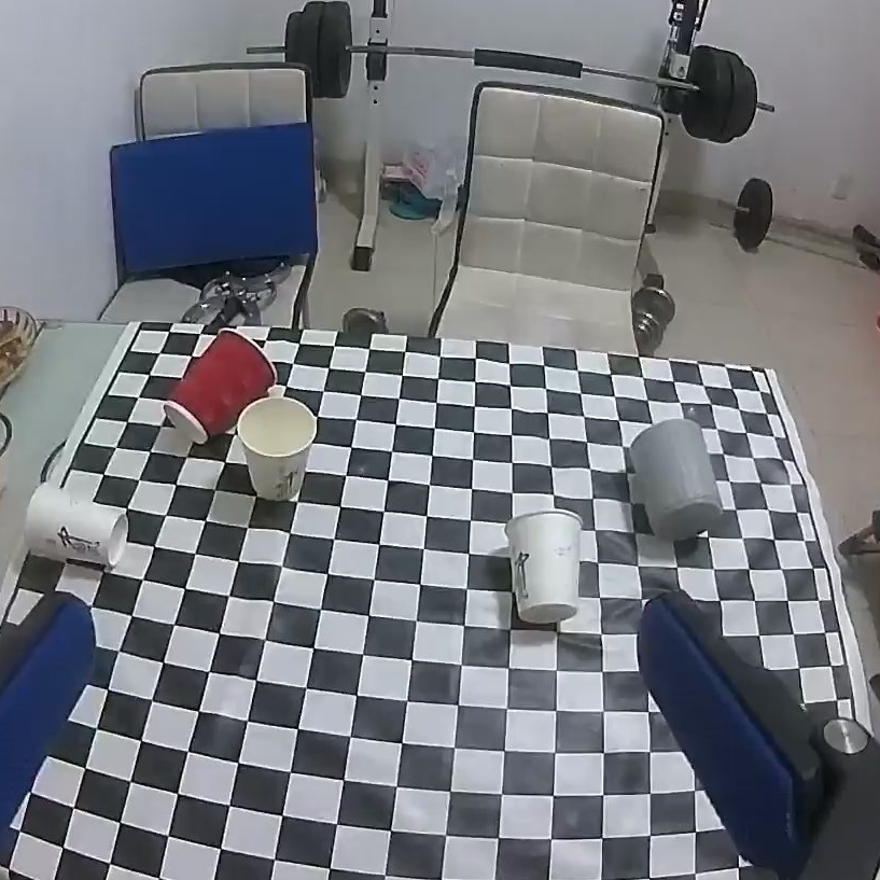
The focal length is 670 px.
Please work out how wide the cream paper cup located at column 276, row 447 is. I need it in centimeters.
7.4 cm
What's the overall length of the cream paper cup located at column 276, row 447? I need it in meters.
0.110 m
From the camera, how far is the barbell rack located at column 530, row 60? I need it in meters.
1.879 m
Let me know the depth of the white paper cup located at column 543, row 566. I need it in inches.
22.9 in
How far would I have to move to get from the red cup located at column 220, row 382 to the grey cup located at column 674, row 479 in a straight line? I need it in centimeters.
50.0 cm
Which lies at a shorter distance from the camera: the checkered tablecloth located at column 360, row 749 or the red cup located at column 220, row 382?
the checkered tablecloth
